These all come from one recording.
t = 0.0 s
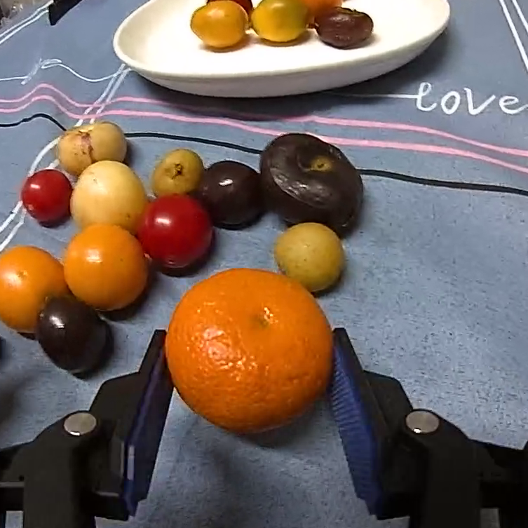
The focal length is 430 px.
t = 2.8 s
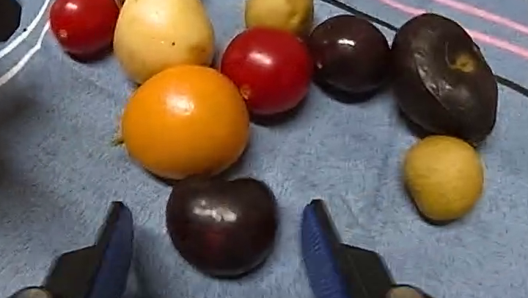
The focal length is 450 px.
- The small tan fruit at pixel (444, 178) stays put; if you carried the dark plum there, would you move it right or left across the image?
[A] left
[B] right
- B
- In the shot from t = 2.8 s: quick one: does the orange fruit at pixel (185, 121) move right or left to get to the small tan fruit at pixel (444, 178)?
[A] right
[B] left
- A
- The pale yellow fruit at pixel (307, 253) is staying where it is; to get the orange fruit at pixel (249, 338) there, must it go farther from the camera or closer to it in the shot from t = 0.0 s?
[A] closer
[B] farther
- B
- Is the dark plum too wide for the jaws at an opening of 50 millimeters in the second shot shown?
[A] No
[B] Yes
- A
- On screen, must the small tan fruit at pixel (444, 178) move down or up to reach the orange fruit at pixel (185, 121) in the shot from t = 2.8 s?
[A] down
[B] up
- B
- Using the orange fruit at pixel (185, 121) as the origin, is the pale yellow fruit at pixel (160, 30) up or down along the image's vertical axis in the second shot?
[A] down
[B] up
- B
